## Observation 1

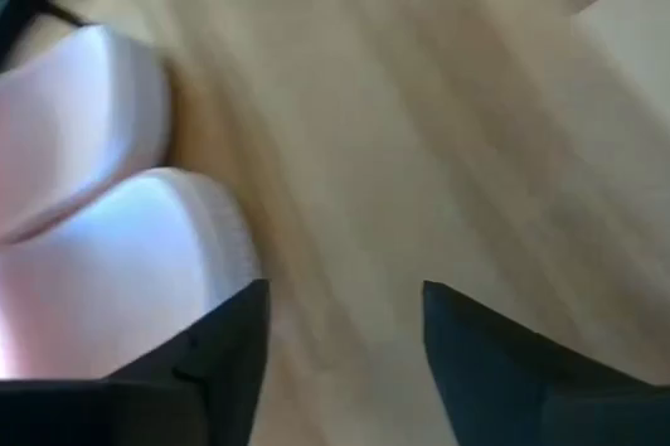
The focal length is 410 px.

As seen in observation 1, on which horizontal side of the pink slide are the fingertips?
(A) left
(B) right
B
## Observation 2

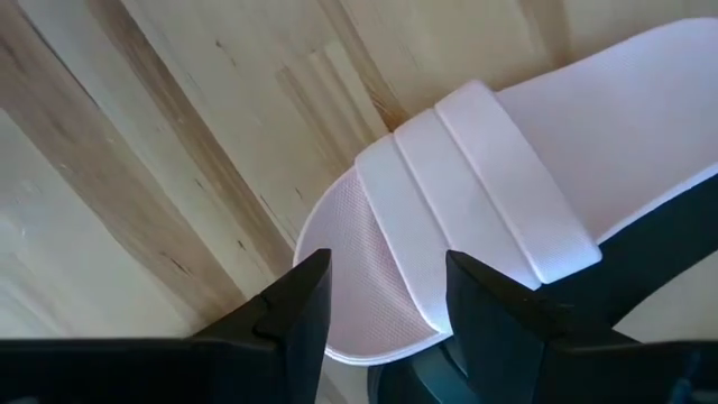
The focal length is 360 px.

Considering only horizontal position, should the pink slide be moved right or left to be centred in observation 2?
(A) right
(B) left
B
